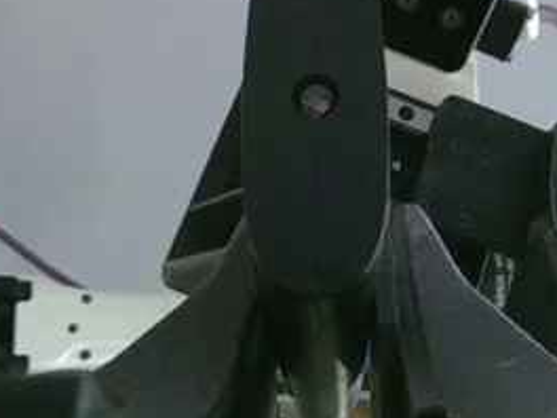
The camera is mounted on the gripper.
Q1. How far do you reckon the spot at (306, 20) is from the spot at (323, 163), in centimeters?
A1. 1.5 cm

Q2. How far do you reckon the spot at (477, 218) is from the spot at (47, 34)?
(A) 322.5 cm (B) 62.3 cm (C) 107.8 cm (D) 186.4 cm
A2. (B)

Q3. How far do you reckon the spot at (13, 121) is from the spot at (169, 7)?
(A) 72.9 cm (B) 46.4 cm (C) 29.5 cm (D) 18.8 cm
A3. (D)

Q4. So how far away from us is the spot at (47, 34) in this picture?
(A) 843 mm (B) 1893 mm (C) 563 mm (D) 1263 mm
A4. (A)

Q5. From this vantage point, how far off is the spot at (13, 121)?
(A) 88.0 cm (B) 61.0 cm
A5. (A)

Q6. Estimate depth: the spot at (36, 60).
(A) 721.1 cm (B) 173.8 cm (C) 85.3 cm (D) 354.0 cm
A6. (C)

